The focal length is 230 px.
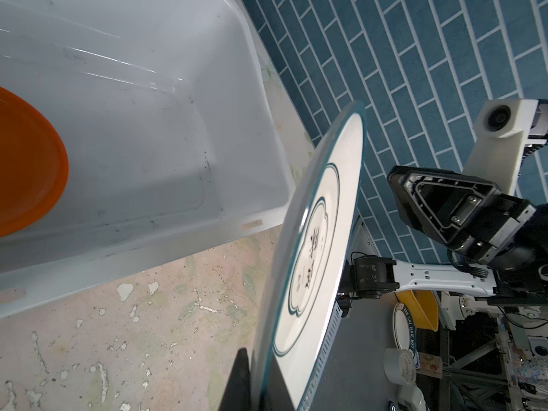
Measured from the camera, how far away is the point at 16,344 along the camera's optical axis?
19.3 centimetres

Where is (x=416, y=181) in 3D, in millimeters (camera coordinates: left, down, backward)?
(-130, -19, -228)

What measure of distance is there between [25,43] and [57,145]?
0.138 m

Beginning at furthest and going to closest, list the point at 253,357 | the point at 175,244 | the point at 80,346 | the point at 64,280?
the point at 80,346, the point at 175,244, the point at 64,280, the point at 253,357

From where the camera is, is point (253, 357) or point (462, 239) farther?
point (462, 239)

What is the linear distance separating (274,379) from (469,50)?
0.735m

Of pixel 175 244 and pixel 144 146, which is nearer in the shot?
pixel 175 244

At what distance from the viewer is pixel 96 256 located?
0.147 m

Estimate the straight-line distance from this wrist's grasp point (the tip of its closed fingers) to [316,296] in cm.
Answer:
9.2

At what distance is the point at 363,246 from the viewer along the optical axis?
0.807 m

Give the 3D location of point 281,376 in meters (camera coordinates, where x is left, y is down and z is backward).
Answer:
(-0.002, 0.053, -0.072)

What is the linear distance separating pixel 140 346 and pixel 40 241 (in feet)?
0.531

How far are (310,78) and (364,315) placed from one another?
0.682 m

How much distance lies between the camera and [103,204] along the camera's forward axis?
10.98 inches

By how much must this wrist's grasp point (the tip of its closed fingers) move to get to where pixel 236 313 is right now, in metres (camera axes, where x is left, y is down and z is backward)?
(0.056, 0.117, -0.293)

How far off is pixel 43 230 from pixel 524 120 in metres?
0.476

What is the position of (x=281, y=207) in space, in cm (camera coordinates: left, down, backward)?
(-0.7, 0.4, -31.0)

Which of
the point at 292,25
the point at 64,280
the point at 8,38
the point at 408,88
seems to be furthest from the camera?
the point at 292,25

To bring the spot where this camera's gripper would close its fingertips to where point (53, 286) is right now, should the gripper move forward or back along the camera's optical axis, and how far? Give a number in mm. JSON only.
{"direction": "forward", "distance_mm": 39}

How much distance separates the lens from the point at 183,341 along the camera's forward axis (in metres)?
0.306

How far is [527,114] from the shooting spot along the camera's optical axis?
22.6 cm

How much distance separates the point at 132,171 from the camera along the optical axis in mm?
316

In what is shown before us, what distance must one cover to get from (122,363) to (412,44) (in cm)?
80.2

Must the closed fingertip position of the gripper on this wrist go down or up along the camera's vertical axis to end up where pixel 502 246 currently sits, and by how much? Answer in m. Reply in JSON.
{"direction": "up", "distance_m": 0.024}

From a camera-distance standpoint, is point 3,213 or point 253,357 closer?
point 253,357

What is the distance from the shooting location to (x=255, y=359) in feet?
0.222

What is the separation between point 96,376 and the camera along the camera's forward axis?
0.228 m
